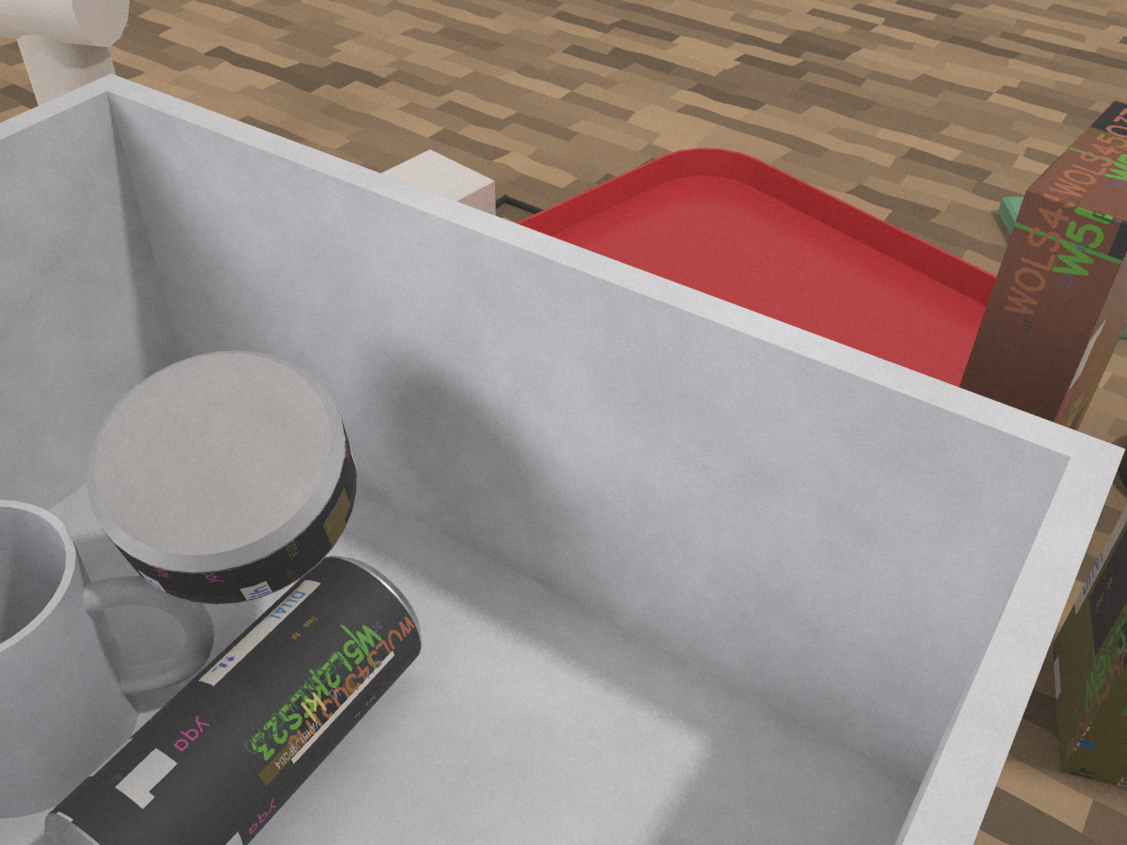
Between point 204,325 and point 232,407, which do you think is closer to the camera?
point 232,407

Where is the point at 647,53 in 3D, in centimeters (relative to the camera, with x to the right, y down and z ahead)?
(6.7, -29.6, 87.5)

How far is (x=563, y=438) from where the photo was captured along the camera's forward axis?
402 mm

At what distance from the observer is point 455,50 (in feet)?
2.864

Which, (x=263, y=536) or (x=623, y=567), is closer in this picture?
(x=263, y=536)

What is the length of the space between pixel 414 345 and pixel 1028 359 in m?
0.234

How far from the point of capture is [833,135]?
777 millimetres

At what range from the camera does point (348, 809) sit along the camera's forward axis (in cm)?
39.0

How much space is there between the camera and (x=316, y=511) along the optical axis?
0.354 m

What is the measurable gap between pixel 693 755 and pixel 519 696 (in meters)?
0.070

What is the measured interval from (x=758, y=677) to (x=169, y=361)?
12.21 inches

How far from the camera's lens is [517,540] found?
458 mm

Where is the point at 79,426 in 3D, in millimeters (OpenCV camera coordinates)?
(-218, 2, 490)

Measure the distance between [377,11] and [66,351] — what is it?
56.2 cm

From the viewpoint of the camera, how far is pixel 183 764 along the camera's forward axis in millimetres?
344

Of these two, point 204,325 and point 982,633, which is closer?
point 982,633

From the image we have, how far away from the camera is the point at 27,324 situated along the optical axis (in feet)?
1.465
